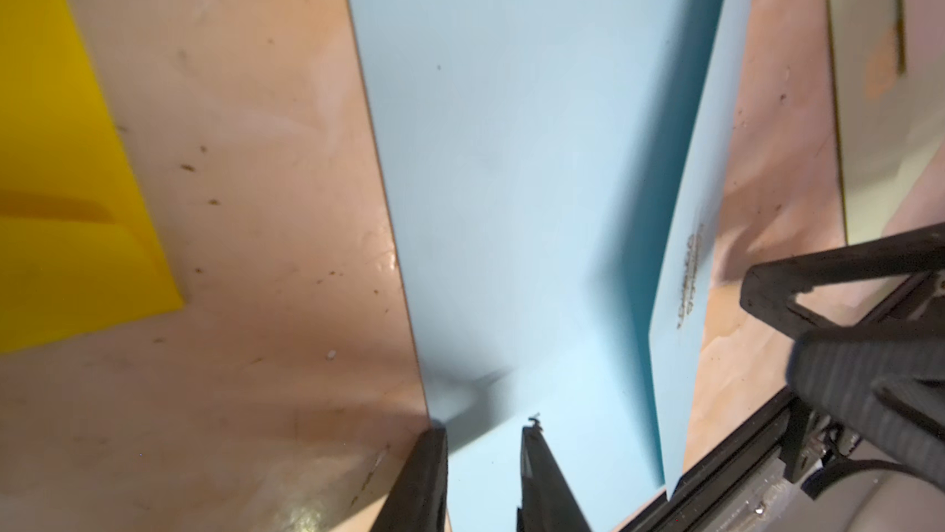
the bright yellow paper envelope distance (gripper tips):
8.8 cm
